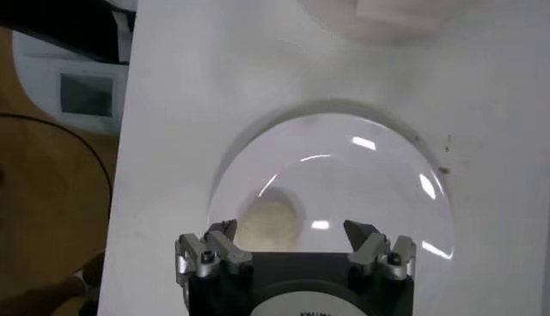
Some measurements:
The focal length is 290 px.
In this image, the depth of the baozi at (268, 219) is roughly 341 mm.
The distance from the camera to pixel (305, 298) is 129 mm.
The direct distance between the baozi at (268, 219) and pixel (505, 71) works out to 380 mm.
